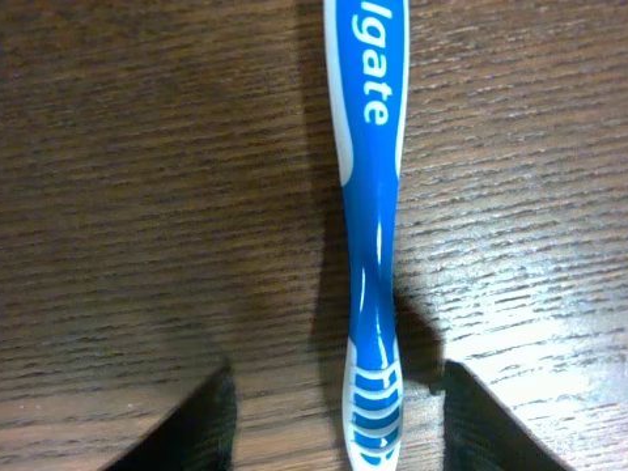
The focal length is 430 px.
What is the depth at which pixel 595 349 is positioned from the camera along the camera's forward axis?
100 mm

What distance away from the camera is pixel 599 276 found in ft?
0.305

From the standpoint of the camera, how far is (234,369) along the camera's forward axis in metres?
0.096

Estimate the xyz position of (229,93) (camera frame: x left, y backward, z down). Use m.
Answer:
(0.015, -0.076, -0.025)

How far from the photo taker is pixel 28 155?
0.256 feet

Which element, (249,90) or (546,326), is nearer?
(249,90)

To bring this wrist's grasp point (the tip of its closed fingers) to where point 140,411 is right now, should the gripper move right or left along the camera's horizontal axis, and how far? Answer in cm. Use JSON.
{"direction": "left", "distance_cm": 4.2}

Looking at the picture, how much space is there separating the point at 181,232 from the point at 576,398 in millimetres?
103

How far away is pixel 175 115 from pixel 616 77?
0.083 metres

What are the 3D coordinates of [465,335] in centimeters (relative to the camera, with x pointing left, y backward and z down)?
(-3.5, -9.6, 2.3)

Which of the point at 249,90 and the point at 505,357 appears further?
the point at 505,357

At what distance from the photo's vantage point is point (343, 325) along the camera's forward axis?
0.094 metres

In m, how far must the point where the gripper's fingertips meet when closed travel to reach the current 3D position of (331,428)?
0.015

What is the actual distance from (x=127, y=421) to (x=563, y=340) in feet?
0.341

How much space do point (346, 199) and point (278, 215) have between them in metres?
0.016

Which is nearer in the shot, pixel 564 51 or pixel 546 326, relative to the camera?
pixel 564 51

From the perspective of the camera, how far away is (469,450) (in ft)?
0.240

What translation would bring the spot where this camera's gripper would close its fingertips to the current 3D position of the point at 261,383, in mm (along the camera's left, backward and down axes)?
(14, -3, 0)

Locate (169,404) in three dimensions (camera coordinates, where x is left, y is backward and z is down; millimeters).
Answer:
(33, -98, 39)

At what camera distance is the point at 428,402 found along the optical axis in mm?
102

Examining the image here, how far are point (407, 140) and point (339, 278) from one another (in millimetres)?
31

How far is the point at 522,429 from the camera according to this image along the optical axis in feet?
0.211

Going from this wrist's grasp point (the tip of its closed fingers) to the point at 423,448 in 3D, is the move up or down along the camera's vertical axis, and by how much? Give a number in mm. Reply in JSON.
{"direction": "down", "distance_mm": 20}

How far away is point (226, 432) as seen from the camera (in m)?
0.086

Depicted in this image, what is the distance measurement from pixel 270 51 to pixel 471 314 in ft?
0.226
